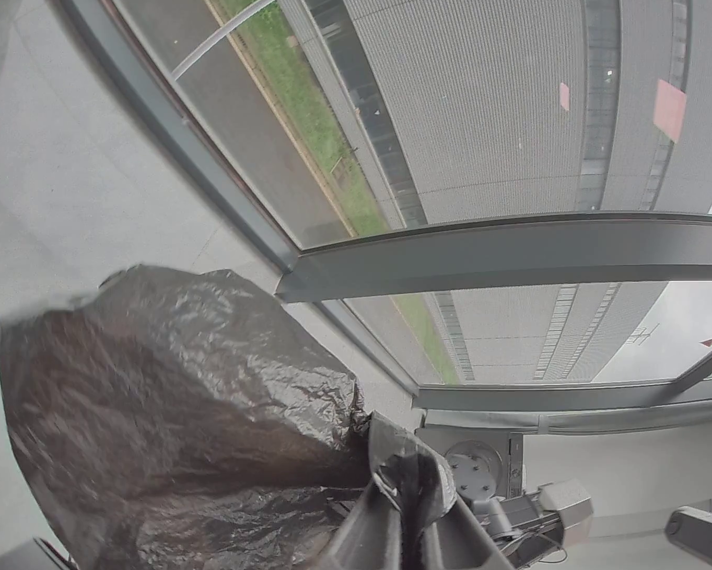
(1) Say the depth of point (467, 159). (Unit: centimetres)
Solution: Roughly 53.1 cm
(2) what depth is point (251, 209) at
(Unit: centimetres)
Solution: Roughly 75.7 cm
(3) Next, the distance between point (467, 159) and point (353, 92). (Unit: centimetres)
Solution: Roughly 27.1 cm
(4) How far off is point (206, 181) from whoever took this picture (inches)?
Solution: Roughly 25.2 in
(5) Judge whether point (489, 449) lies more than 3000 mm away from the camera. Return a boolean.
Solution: False
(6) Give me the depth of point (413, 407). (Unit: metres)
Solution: Roughly 1.894 m
